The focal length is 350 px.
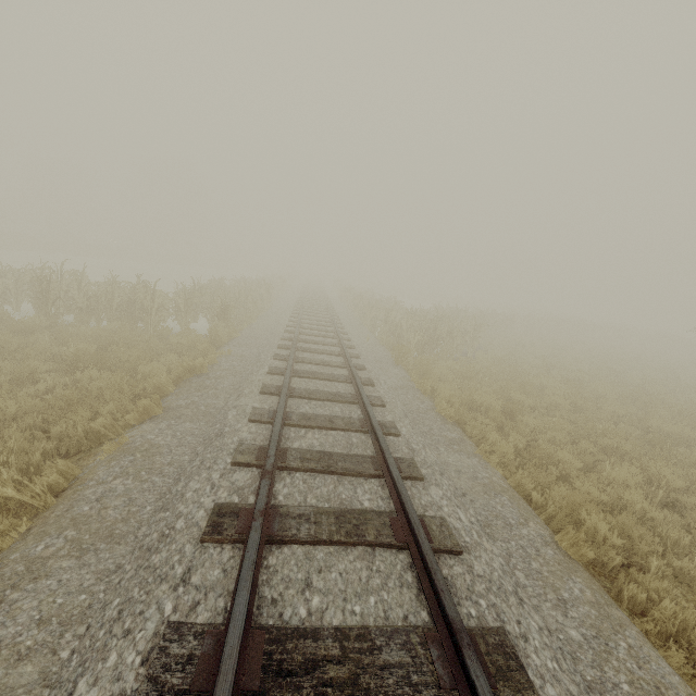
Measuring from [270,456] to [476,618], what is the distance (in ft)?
8.48

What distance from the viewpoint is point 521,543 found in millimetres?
3986

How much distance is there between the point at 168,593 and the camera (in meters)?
2.62

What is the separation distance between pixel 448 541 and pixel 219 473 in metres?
2.66

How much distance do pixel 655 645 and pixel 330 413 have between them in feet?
15.4

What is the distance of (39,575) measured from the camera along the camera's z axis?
109 inches

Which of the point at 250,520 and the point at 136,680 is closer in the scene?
the point at 136,680

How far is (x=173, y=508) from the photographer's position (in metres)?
3.56

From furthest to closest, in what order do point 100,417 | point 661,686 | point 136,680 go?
point 100,417
point 661,686
point 136,680

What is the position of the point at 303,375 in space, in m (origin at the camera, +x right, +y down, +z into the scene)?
(-1.01, 0.64, 7.98)

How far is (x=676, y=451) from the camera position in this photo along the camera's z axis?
7.65 m

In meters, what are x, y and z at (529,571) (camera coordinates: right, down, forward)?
(1.87, 2.31, 3.59)

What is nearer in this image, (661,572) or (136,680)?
(136,680)

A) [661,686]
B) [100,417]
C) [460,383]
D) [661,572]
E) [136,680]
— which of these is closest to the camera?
[136,680]

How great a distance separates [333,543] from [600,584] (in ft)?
11.2

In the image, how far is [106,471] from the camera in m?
4.14

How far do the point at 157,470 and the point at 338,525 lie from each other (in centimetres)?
236

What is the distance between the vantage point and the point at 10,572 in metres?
2.79

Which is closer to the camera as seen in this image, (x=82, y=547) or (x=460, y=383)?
(x=82, y=547)

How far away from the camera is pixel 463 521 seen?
401cm

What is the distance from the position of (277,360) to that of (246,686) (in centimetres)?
727

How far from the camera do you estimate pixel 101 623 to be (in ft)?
7.99
